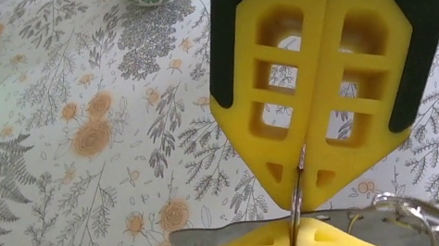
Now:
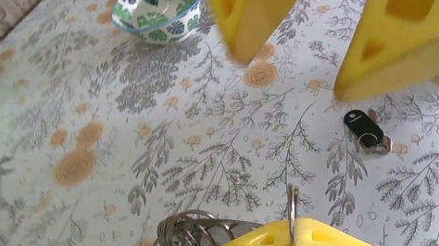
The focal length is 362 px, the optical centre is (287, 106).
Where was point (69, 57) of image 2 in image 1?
[61, 28]
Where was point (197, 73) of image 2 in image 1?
[196, 33]
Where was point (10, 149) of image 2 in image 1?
[24, 127]
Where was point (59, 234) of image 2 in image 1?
[91, 202]
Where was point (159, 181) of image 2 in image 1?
[177, 144]
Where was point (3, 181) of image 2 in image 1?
[25, 158]
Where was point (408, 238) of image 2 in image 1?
[418, 174]
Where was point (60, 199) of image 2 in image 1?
[85, 169]
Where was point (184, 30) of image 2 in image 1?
out of view
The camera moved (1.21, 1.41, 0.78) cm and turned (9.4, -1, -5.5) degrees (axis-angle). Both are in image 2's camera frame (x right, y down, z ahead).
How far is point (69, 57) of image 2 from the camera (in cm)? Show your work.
Match in image 1: (61, 28)
Lens distortion: small
Corrected for the turn = (61, 28) rotated by (-9.4, 1, 5.5) degrees = (81, 69)
Parallax in x = 81 - 69 = 12 px
Pixels from centre = 81 - 287 = -206 px
Depth = (focal length * move right - pixels from centre * move ahead) / parallax = (362 * 1.21 - (-206) * 0.78) / 12 = (438.02 - (-160.68)) / 12 = 598.7 / 12 = 49.9 cm
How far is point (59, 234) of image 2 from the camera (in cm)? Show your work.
Match in image 1: (91, 202)
Lens distortion: small
Corrected for the turn = (91, 202) rotated by (-9.4, 1, 5.5) degrees = (77, 247)
Parallax in x = 77 - 59 = 18 px
Pixels from centre = 77 - 287 = -210 px
Depth = (focal length * move right - pixels from centre * move ahead) / parallax = (362 * 1.21 - (-210) * 0.78) / 18 = (438.02 - (-163.8)) / 18 = 601.82 / 18 = 33.4 cm
